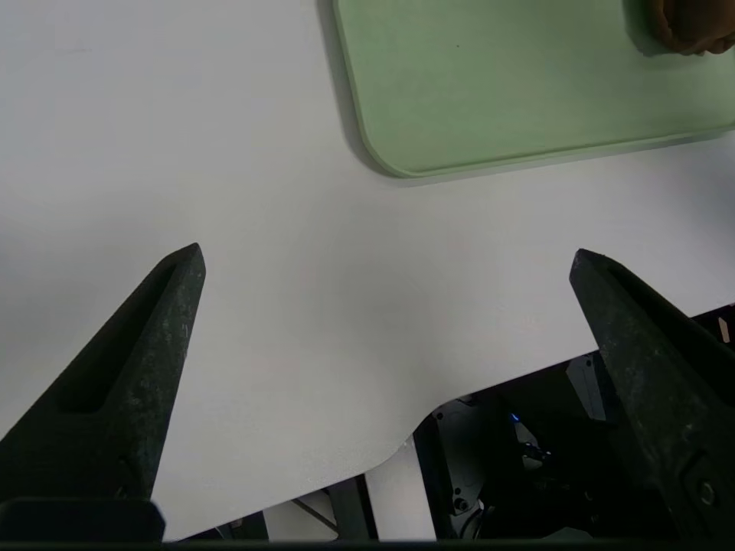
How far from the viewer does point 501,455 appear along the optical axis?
17.77 inches

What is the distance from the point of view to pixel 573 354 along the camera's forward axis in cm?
35.0

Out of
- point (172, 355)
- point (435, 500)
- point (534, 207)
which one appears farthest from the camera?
point (435, 500)

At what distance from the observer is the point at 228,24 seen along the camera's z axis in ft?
0.92

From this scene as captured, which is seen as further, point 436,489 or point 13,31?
point 436,489

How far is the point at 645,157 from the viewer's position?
1.290 ft

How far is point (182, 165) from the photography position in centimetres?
26.6

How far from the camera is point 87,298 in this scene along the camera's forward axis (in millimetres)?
243

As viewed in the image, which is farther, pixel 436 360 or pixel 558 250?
pixel 558 250

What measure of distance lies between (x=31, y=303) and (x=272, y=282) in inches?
4.71

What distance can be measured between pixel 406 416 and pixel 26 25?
11.69 inches

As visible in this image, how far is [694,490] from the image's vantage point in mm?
82

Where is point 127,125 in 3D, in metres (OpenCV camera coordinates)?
(-0.128, -0.080, 0.257)

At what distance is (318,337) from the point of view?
285 mm

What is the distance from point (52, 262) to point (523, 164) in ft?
0.97

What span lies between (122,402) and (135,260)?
19.9cm

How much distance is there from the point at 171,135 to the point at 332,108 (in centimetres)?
9.6

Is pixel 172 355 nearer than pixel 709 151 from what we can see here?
Yes

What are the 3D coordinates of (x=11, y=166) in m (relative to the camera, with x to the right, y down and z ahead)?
(-0.176, -0.054, 0.236)

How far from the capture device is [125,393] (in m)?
0.08

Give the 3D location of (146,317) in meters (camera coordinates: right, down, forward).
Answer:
(-0.043, 0.008, 0.093)

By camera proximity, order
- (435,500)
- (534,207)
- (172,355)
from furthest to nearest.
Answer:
1. (435,500)
2. (534,207)
3. (172,355)

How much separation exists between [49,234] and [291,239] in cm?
12.4
